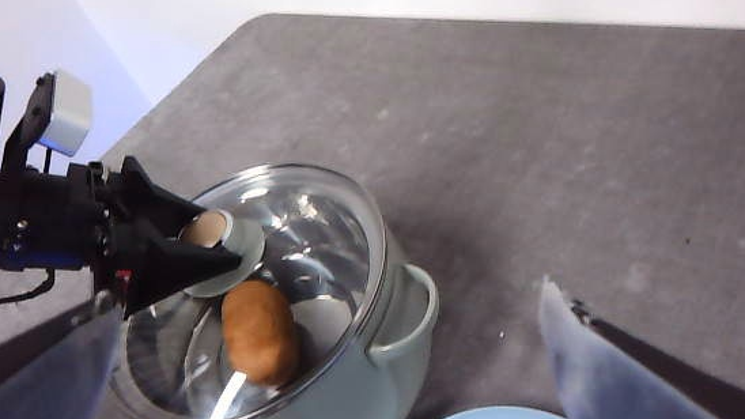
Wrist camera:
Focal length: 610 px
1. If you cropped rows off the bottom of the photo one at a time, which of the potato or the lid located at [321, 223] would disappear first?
the potato
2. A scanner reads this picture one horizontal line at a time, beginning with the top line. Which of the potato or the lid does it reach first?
the lid
